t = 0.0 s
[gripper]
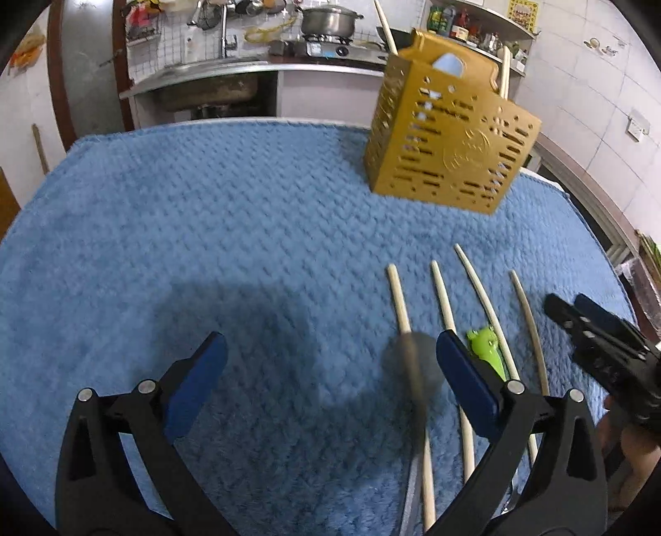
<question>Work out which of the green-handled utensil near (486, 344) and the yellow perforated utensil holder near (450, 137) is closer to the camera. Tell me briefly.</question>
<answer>The green-handled utensil is closer to the camera.</answer>
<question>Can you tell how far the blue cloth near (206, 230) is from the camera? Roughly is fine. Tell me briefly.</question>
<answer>I'd estimate 18 cm.</answer>
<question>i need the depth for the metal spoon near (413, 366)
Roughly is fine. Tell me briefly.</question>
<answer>Roughly 13 cm from the viewpoint.</answer>
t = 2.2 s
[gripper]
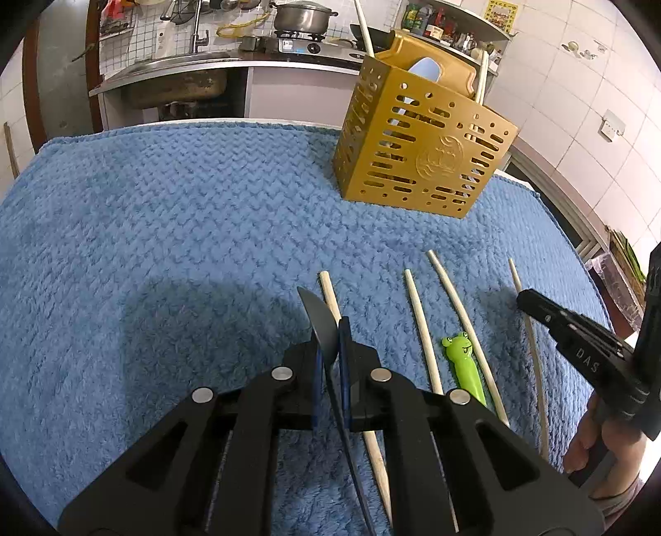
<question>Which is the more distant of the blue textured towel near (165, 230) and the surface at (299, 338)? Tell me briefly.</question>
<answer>The blue textured towel near (165, 230) lies farther out.</answer>
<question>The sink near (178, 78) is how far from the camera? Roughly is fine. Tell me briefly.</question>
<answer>Approximately 62 cm.</answer>
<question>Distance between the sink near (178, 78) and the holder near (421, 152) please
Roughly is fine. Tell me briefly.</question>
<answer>Approximately 96 cm.</answer>
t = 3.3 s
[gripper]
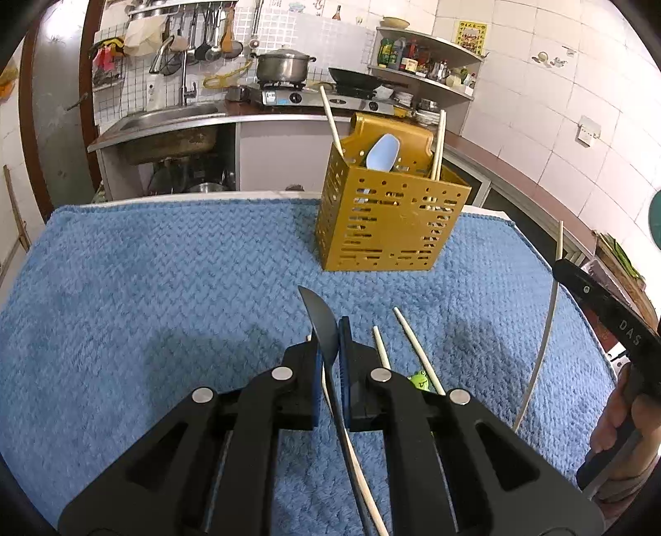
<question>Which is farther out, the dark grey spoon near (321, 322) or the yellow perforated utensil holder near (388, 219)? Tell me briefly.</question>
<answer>The yellow perforated utensil holder is farther.</answer>
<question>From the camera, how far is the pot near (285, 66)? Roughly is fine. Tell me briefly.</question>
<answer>Approximately 88 cm.</answer>
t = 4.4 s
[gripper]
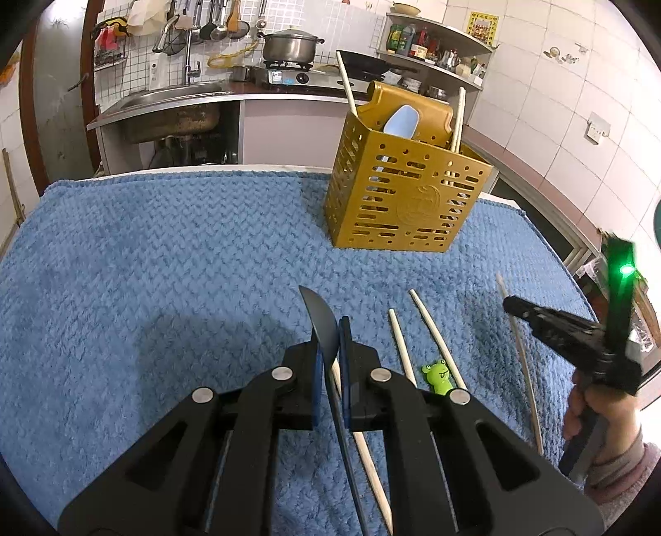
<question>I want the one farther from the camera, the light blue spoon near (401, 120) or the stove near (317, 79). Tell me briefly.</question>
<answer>It would be the stove.</answer>
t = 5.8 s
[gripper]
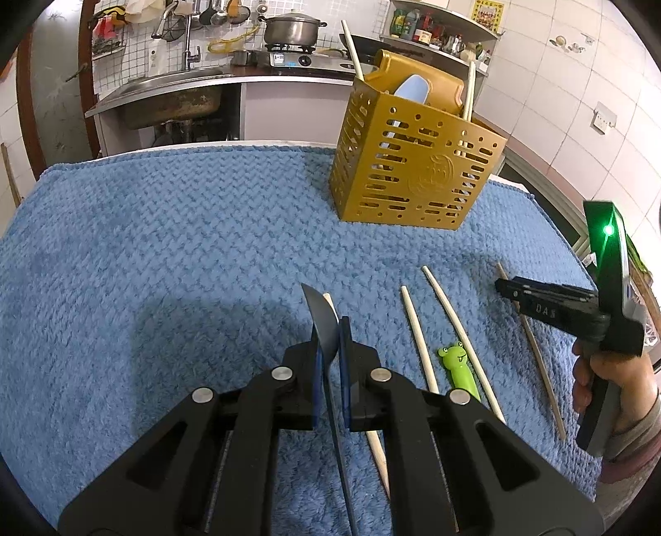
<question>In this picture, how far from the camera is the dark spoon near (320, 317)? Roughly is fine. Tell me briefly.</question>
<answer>The camera is 11 cm from the dark spoon near (320, 317).</answer>
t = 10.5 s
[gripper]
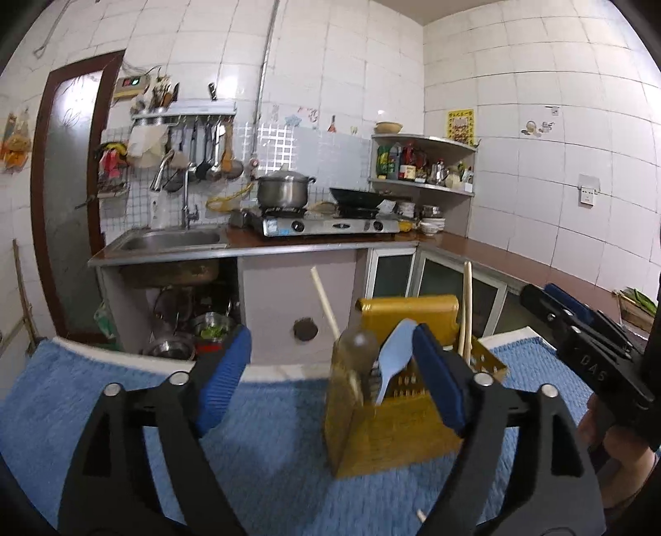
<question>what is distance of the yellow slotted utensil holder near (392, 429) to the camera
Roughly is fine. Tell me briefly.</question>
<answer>Roughly 16 cm from the viewpoint.</answer>
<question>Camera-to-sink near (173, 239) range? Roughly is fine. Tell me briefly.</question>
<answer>The camera is 97 cm from the sink near (173, 239).</answer>
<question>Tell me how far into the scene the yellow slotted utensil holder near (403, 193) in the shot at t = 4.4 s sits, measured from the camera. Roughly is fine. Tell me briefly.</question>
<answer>Depth: 23 cm.</answer>
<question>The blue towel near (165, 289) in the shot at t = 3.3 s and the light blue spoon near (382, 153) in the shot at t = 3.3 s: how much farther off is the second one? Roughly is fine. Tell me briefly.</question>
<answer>4 cm.</answer>
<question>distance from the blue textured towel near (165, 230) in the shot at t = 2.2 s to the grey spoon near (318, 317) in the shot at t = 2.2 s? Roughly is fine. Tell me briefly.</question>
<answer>Close to 14 cm.</answer>
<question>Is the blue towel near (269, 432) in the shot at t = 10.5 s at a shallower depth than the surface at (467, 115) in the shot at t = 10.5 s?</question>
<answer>yes</answer>
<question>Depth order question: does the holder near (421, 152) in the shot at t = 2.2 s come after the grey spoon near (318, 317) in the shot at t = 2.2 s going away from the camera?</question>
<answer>yes</answer>
